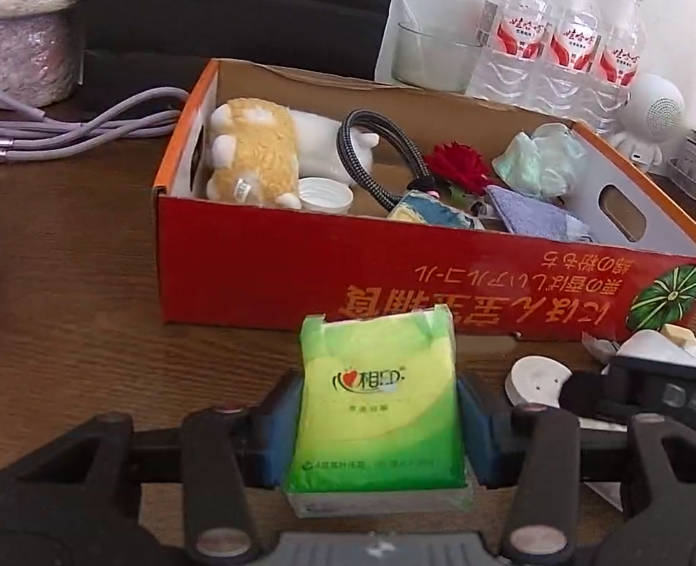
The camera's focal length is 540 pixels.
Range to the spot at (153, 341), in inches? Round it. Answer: 10 inches.
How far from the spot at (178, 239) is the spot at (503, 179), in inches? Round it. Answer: 12 inches.
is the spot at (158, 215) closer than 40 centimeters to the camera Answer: Yes.
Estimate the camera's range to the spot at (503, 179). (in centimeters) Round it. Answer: 43 centimeters.
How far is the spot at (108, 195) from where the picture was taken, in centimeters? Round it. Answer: 33 centimeters.
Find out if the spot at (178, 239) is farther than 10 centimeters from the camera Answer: Yes.
